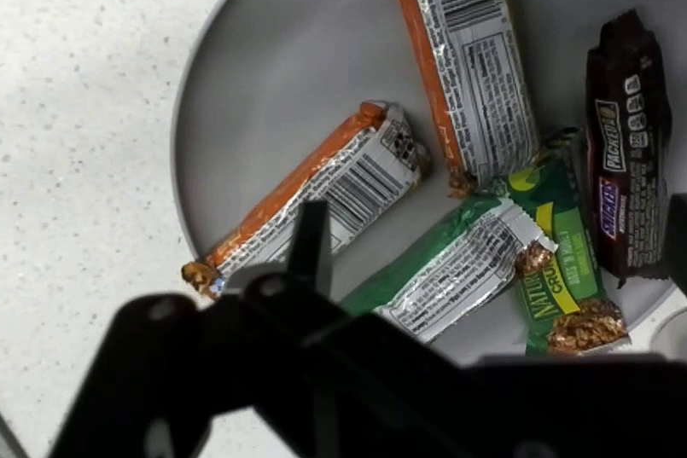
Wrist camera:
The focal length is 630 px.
### Would a left-to-right scan of this photo reach the brown bar at pixel [626, 151] before the sink-side orange bar at pixel [340, 189]?
no

### Between the green bar at pixel [445, 269] and the yellow-green bar at pixel [579, 261], which has the smaller pixel column number, counting from the image's left edge: the green bar at pixel [445, 269] or the yellow-green bar at pixel [579, 261]?
the green bar

### Were the brown bar at pixel [626, 151] and the sink-side orange bar at pixel [340, 189] swapped, would the camera then see the brown bar at pixel [626, 151] to the right or left of the sink-side orange bar at pixel [340, 189]?
left

### From which side should air be blown at the yellow-green bar at pixel [579, 261] to move it toward the photo's middle, right or left?
right

